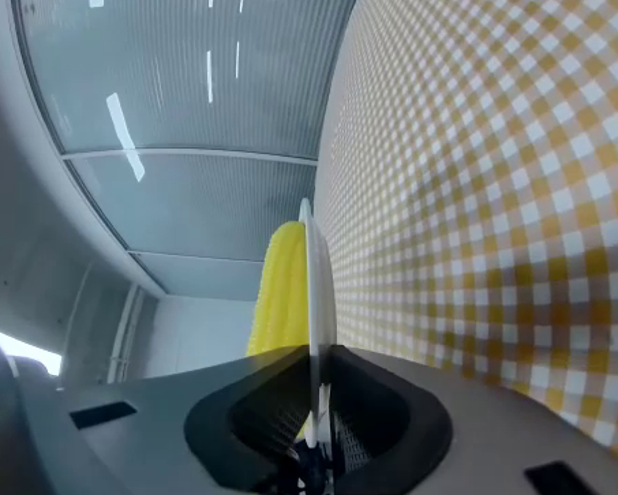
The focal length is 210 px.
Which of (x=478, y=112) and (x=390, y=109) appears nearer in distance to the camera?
(x=478, y=112)

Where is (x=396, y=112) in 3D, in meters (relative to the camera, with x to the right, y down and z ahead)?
(0.109, -0.173, 0.221)

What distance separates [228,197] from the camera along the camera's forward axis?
1240 millimetres

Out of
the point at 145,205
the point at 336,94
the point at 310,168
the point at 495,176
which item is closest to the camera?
the point at 495,176

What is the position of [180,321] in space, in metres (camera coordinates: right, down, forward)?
(-1.768, 1.009, 2.521)

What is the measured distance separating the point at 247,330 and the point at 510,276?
290.2cm

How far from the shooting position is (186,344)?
2409 mm

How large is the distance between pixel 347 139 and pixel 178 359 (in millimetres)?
3143

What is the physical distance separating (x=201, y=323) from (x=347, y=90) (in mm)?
2985

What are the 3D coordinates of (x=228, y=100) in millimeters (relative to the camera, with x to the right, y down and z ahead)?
(-365, -651, 772)

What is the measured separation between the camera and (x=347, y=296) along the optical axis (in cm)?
35.6

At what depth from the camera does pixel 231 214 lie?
53.90 inches

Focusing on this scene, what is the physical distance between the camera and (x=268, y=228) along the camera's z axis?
1.492 metres

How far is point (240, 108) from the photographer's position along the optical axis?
810 millimetres

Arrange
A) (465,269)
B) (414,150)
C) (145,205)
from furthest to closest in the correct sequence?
(145,205) > (414,150) > (465,269)

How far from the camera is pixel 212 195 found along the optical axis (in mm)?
1224

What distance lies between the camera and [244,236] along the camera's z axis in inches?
61.60

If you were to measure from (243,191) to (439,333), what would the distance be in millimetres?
1251

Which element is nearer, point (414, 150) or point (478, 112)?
point (478, 112)

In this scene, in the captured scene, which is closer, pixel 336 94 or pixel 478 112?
pixel 478 112

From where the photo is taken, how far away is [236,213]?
135.6 cm

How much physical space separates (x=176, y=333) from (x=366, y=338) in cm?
306.6

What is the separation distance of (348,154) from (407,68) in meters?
0.230
